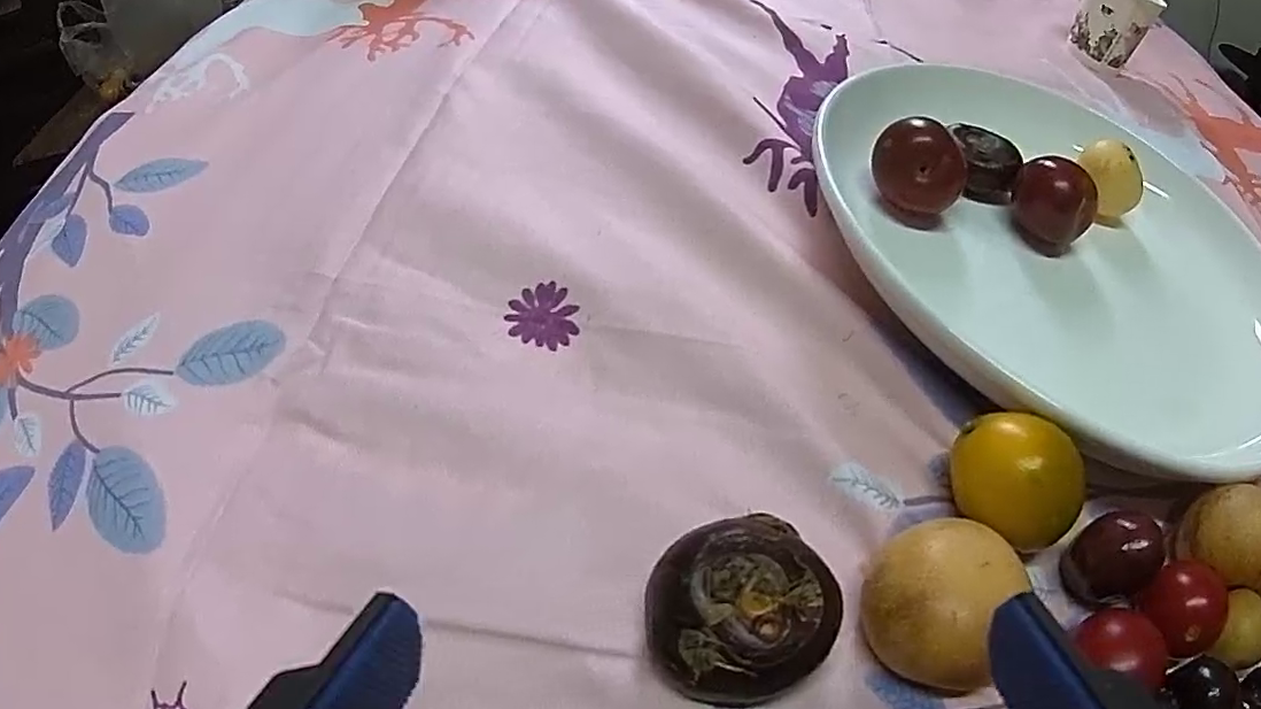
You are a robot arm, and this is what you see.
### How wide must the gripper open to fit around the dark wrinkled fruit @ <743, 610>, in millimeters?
47 millimeters

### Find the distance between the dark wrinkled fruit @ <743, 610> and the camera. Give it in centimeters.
15.2 centimeters

